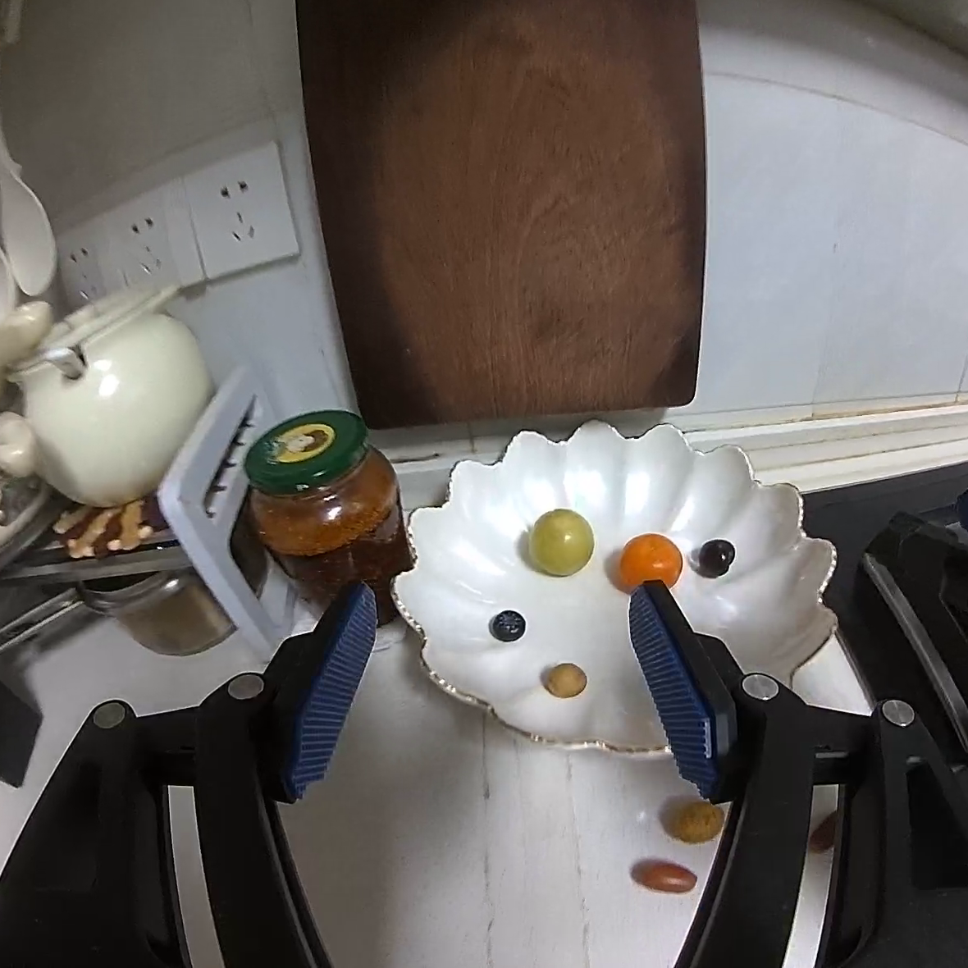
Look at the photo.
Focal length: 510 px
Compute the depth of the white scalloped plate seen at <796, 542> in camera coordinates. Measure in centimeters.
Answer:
30.7 centimeters
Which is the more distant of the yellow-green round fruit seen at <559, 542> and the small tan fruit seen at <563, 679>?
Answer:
the yellow-green round fruit
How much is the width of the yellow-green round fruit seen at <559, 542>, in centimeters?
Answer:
5.0 centimeters
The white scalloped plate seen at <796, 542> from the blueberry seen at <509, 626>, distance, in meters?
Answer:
0.208 meters
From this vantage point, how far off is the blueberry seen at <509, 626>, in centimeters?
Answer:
32.2 centimeters
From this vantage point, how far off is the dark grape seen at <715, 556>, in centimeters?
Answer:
33.9 centimeters
